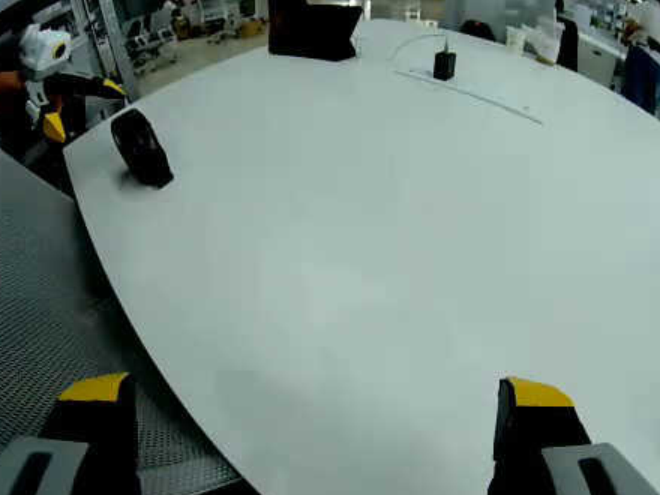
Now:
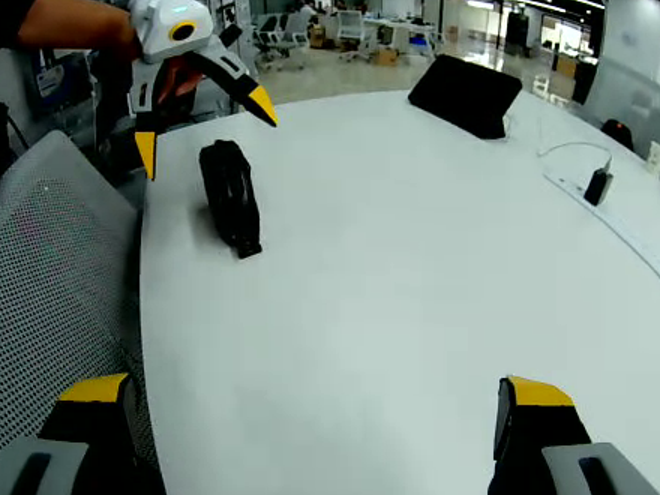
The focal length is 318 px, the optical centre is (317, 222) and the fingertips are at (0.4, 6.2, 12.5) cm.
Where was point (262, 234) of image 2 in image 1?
[171, 166]
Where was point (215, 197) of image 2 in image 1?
[128, 149]
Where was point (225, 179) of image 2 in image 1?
[134, 132]
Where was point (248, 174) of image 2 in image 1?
[150, 127]
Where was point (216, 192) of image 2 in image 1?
[129, 144]
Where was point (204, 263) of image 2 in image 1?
[131, 199]
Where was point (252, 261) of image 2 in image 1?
[168, 185]
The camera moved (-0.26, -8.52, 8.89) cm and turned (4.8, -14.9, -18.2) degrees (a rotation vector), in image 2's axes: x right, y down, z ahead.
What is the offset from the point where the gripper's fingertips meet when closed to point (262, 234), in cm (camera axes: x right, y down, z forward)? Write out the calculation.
Same point in image 1: (171, 166)
Lens distortion: too large to triangulate
Depth by eye ~ 31.9 cm
Right of the camera = (x - centre x) * depth / focal length = (262 - 317) * 31.9 / 318 = -5.5 cm
Down from the camera = (y - centre y) * depth / focal length = (234 - 222) * 31.9 / 318 = 1.2 cm
Offset = (right, down, depth) - fingertips = (-5.5, 1.2, 31.9) - (0.4, 6.2, 12.5) = (-5.9, -5.0, 19.4) cm
Between the fingers? no
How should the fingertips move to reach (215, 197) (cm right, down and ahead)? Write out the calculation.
Same point in image 1: (128, 149)
Lens distortion: too large to triangulate
Depth by eye ~ 30.1 cm
Right of the camera ~ -10.0 cm
Down from the camera ~ -2.5 cm
Offset = (right, down, depth) - fingertips = (-10.0, -2.5, 30.1) - (0.4, 6.2, 12.5) = (-10.4, -8.7, 17.6) cm
Between the fingers? no
